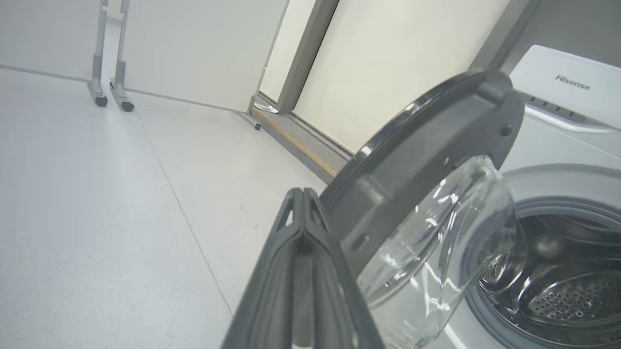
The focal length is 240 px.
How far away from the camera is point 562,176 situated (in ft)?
1.33

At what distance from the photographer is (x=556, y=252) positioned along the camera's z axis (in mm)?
647

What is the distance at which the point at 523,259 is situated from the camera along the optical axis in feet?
2.29

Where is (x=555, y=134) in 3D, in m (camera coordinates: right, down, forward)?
(0.432, -0.062, 0.396)

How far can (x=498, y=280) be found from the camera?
740 mm

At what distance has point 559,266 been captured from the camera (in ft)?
2.11

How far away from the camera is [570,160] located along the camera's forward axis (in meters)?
0.39

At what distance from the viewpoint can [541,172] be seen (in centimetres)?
42.4

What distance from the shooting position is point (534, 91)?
0.41m

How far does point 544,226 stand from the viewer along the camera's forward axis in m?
0.66
